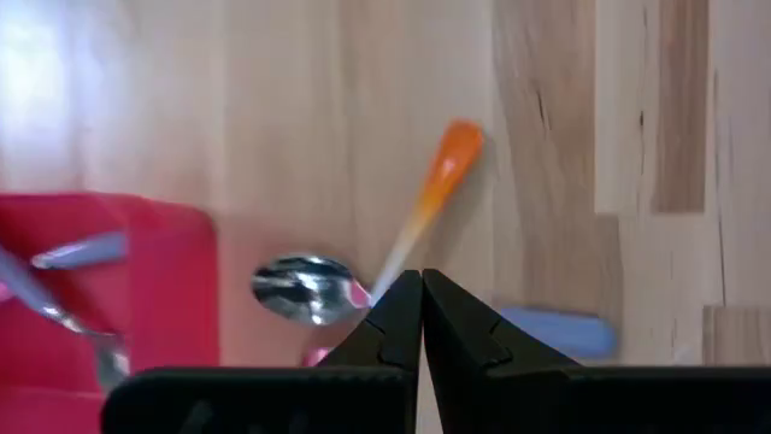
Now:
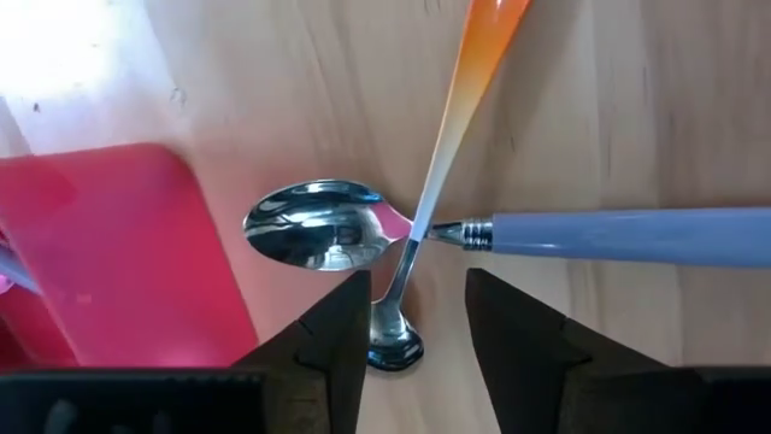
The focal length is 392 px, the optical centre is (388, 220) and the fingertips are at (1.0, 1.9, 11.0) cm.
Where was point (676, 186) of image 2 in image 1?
[534, 293]
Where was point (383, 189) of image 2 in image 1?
[355, 271]
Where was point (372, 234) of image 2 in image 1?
[343, 299]
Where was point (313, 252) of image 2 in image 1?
[299, 305]
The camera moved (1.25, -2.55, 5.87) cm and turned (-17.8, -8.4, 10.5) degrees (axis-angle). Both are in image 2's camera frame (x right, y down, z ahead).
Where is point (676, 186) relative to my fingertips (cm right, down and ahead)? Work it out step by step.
Match in image 1: (534, 293)
Lens distortion: small
Without the rotation = (534, 293) rotated by (17.8, 8.4, -10.5) degrees = (604, 136)
Parallax in x = 604 - 676 = -72 px
Pixels from centre = 604 - 388 = 216 px
Depth = (focal length · move right - pixels from centre · move ahead) / parallax = (392 · 1.25 - 216 · 5.87) / (-72) = (490 - 1267.92) / (-72) = -777.92 / (-72) = 10.8 cm
Right of the camera ≈ 8.1 cm
Down from the camera ≈ -1.0 cm
From the fingertips = (right, down, depth) - fingertips = (8.1, -1.0, 10.8) - (1.0, 1.9, 11.0) = (7.1, -2.9, -0.2) cm
Between the fingers? no
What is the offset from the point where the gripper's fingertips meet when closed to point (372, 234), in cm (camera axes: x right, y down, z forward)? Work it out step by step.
Match in image 1: (343, 299)
Lens distortion: small
Without the rotation = (343, 299) rotated by (17.8, 8.4, -10.5) degrees = (405, 178)
Parallax in y = 178 - 234 = -56 px
Pixels from centre = 178 - 220 = -42 px
Depth = (focal length · move down - pixels from centre · move ahead) / parallax = (392 · (-2.55) - (-42) · 5.87) / (-56) = (-999.6 - (-246.54)) / (-56) = -753.06 / (-56) = 13.4 cm
Right of the camera = (x - centre x) · depth / focal length = (372 - 388) · 13.4 / 392 = -0.5 cm
Down from the camera = (y - centre y) · depth / focal length = (234 - 220) · 13.4 / 392 = 0.5 cm
From the fingertips = (right, down, depth) - fingertips = (-0.5, 0.5, 13.4) - (1.0, 1.9, 11.0) = (-1.5, -1.4, 2.4) cm
Between the fingers? no
